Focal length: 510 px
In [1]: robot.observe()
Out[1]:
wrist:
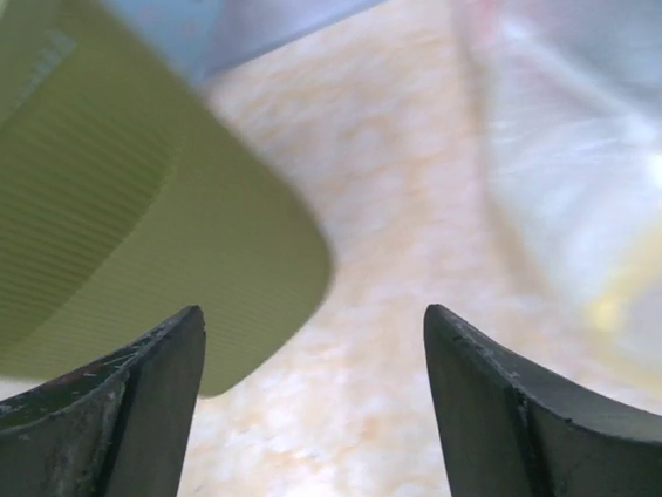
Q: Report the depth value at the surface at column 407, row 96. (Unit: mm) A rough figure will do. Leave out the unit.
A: 468
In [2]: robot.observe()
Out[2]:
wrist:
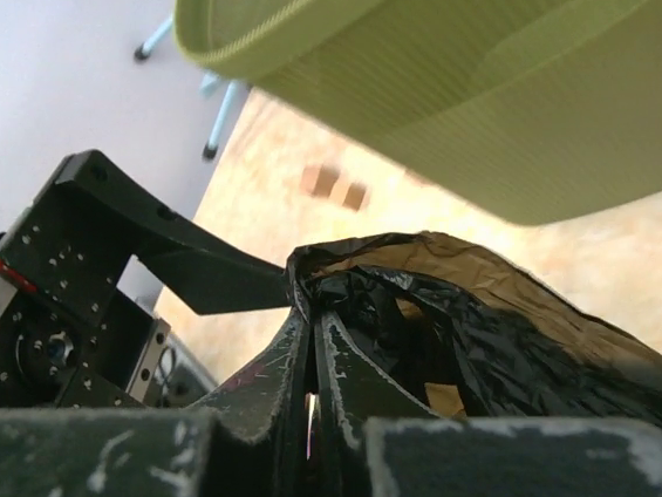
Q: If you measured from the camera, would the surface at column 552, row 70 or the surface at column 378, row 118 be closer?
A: surface at column 552, row 70
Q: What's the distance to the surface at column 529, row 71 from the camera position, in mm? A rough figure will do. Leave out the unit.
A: 226
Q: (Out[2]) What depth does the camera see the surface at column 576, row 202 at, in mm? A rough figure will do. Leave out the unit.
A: 364
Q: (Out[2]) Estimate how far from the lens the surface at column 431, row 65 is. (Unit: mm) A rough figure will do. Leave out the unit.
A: 219
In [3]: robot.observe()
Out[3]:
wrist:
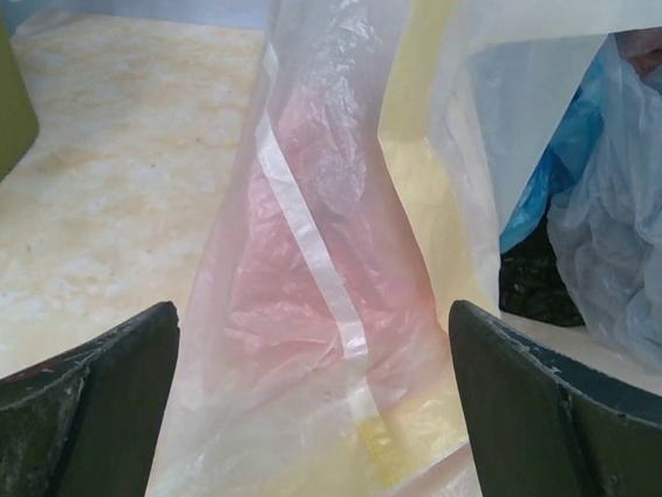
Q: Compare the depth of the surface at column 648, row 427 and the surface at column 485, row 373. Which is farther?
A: surface at column 485, row 373
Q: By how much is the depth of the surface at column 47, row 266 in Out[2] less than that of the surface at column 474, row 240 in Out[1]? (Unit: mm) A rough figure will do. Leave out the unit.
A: 184
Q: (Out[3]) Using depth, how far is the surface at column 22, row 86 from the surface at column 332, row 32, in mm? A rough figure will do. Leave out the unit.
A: 306
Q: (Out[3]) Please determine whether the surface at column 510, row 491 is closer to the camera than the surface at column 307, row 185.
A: Yes
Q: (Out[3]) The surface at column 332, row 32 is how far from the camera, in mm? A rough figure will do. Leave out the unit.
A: 212
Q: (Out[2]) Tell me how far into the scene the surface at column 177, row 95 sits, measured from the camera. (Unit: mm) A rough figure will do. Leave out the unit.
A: 791
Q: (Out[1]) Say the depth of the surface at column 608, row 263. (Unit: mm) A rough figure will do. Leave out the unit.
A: 205
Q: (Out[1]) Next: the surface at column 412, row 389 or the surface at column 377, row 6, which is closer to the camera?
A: surface at column 412, row 389
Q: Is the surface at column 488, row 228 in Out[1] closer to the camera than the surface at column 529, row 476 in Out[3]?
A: No
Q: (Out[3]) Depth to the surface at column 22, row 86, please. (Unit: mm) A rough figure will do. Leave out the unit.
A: 392
